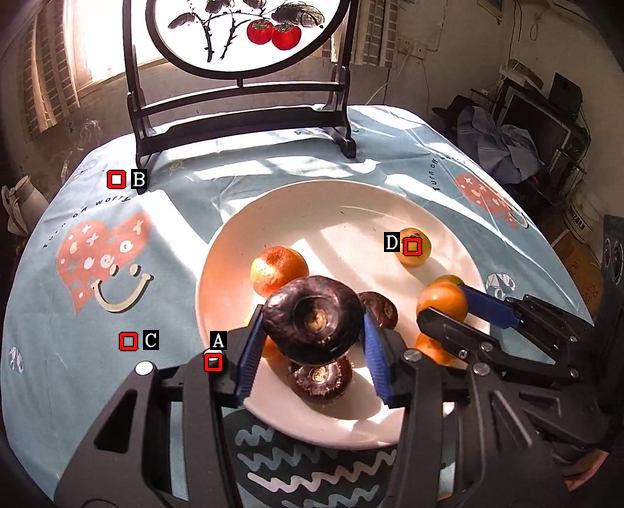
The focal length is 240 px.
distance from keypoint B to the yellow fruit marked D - 18 in.
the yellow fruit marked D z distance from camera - 8 in.
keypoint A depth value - 3 in.
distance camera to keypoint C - 6 in.
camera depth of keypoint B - 12 in.
